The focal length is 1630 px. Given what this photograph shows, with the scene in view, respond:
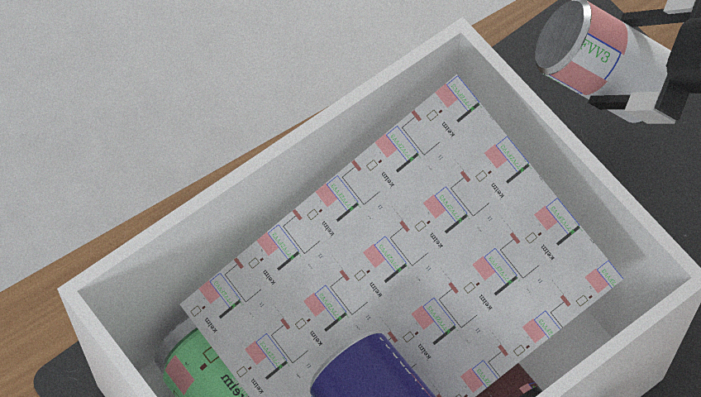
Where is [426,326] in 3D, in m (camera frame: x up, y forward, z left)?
(-0.102, 1.307, -0.061)

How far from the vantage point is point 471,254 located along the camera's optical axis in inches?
51.24

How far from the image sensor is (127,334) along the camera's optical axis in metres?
1.369

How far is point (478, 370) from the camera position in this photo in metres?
1.297

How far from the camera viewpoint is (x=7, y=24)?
258.6cm

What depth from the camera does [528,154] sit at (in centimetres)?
137.5

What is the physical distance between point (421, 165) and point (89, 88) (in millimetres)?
1314

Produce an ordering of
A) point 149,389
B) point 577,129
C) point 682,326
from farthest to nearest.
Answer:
1. point 577,129
2. point 682,326
3. point 149,389

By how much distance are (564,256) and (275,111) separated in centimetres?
127.4

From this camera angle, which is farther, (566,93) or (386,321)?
(566,93)

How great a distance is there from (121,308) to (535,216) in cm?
34.1

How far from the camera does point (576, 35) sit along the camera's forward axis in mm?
1405

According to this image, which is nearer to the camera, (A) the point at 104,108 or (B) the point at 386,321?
(B) the point at 386,321

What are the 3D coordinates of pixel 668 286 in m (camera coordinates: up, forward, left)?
(-0.070, 1.293, -0.252)

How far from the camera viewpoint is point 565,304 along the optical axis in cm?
128.5

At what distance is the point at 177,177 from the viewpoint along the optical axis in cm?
246.4

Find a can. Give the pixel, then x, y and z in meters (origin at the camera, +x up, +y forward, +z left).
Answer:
(599, 55), at (0.124, 1.409, -0.215)

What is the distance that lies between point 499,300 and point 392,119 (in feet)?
0.637
